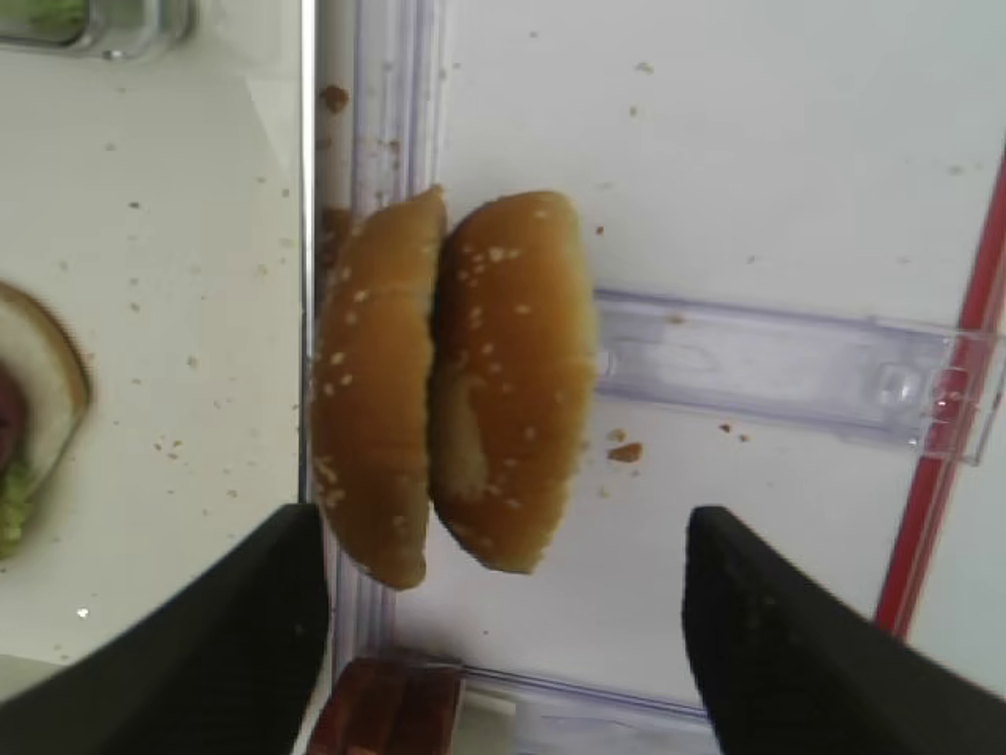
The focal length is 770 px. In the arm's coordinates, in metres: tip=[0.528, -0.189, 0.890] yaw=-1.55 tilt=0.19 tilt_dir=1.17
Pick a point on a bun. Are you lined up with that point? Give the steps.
Bun: pixel (514, 323)
Going straight down, the gripper lands at: (535, 469)
Offset right in the image ≈ -0.005 m
Offset up in the image ≈ 0.028 m
Image right, in the arm's axes = (cos(yaw), sin(yaw)) = (cos(-1.55), sin(-1.55)) = (0.021, -1.000)
Image up, in the arm's axes = (-sin(yaw), cos(yaw)) = (1.000, 0.021)
Move = offset right · image right + offset up · image up = -0.005 · (0.021, -1.000) + 0.028 · (1.000, 0.021) = (0.028, 0.006) m
Target = tip + move = (0.528, -0.189) + (0.028, 0.006) = (0.556, -0.183) m
Distance to move = √(0.028² + 0.006²) = 0.029 m
Lined up (within 0.02 m)? 0.029 ≥ 0.02, so no
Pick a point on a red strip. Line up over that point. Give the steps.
Red strip: pixel (892, 609)
Going straight down, the gripper lands at: (535, 469)
Offset right in the image ≈ 0.103 m
Offset up in the image ≈ -0.083 m
Image right, in the arm's axes = (cos(yaw), sin(yaw)) = (cos(-1.55), sin(-1.55)) = (0.021, -1.000)
Image up, in the arm's axes = (-sin(yaw), cos(yaw)) = (1.000, 0.021)
Move = offset right · image right + offset up · image up = 0.103 · (0.021, -1.000) + (-0.083) · (1.000, 0.021) = (-0.081, -0.105) m
Target = tip + move = (0.528, -0.189) + (-0.081, -0.105) = (0.447, -0.294) m
Distance to move = √((-0.081)² + (-0.105)²) = 0.133 m
Lined up already (within 0.02 m)? 0.133 ≥ 0.02, so no
